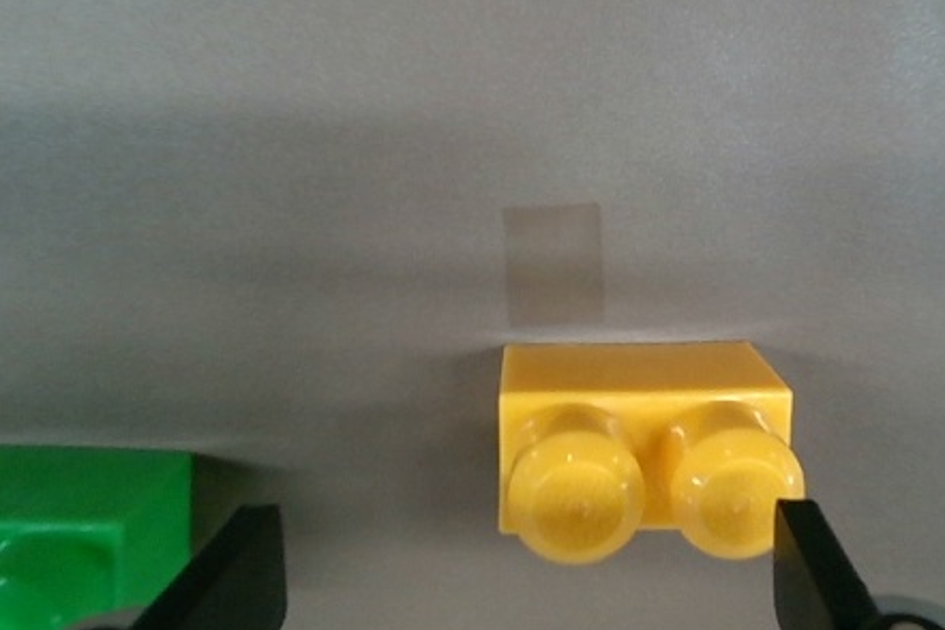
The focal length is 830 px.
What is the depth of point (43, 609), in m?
0.15
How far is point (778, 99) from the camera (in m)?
0.20
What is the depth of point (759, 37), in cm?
20.3
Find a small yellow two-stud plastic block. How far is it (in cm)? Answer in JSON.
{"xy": [624, 440], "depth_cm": 16.9}
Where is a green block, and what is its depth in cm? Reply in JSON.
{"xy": [18, 538], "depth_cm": 16.4}
